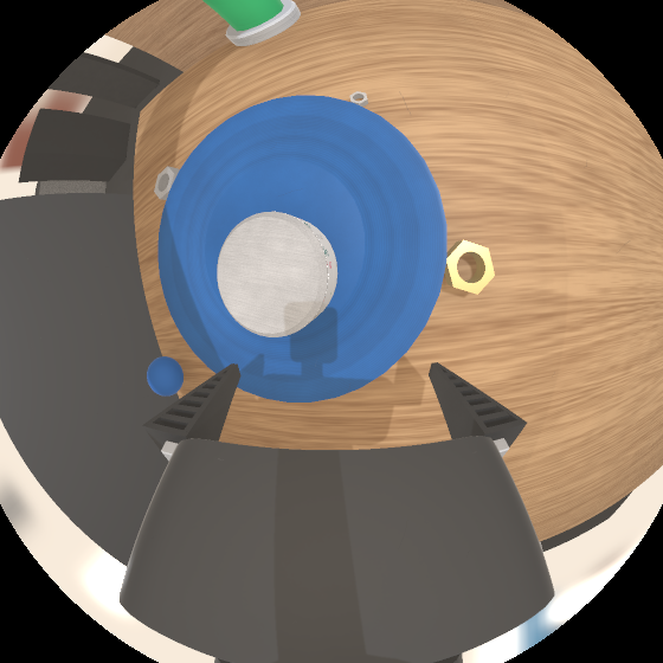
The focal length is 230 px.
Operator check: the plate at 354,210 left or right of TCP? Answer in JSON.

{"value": "right"}

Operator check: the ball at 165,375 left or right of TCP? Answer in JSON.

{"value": "left"}

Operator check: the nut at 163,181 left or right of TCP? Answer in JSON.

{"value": "left"}

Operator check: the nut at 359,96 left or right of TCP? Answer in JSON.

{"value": "right"}

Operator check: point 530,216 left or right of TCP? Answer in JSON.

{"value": "right"}

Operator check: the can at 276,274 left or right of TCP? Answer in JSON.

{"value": "left"}

